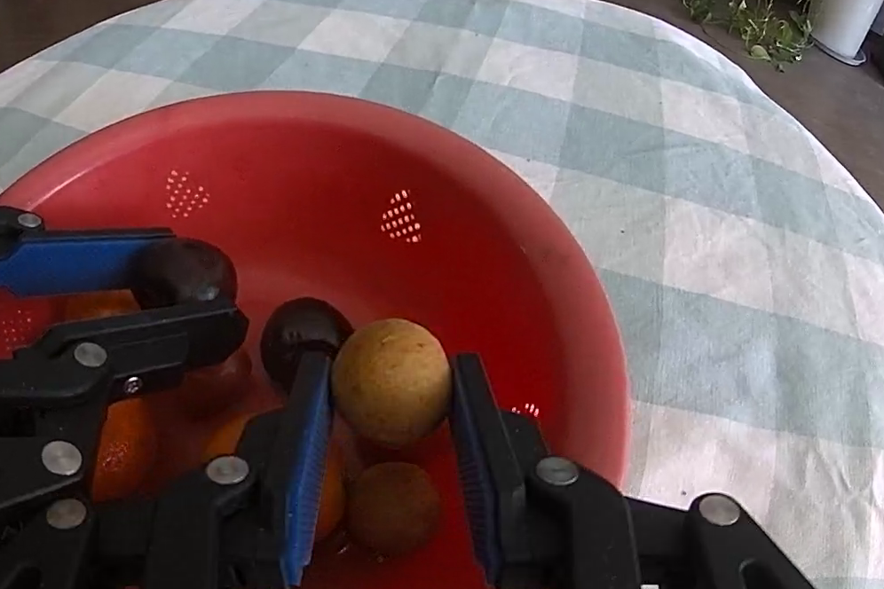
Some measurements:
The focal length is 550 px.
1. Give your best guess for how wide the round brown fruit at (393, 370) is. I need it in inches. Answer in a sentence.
The real-world width of the round brown fruit at (393, 370) is close to 1.0in.
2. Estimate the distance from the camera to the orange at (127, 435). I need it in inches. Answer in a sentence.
The z-distance from the camera to the orange at (127, 435) is 5.1in.
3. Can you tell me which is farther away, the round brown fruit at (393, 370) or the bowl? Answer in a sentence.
Out of the round brown fruit at (393, 370) and the bowl, the one further from the camera is the bowl.
